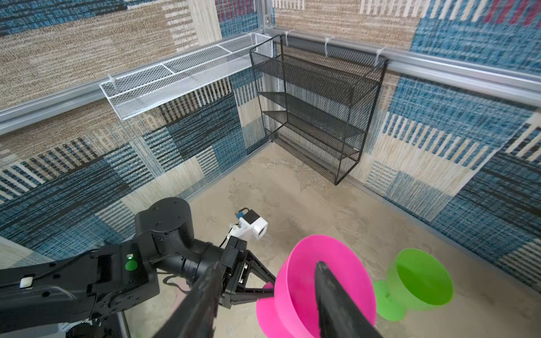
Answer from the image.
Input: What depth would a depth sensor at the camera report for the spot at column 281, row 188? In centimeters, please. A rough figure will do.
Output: Around 68cm
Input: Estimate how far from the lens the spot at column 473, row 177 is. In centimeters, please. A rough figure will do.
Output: Around 43cm
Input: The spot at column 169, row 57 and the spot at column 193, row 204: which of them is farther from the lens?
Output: The spot at column 193, row 204
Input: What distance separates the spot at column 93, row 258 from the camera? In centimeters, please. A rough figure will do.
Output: Around 26cm
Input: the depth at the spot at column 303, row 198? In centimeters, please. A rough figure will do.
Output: Around 64cm
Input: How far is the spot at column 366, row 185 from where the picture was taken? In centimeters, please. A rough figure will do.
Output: Around 66cm
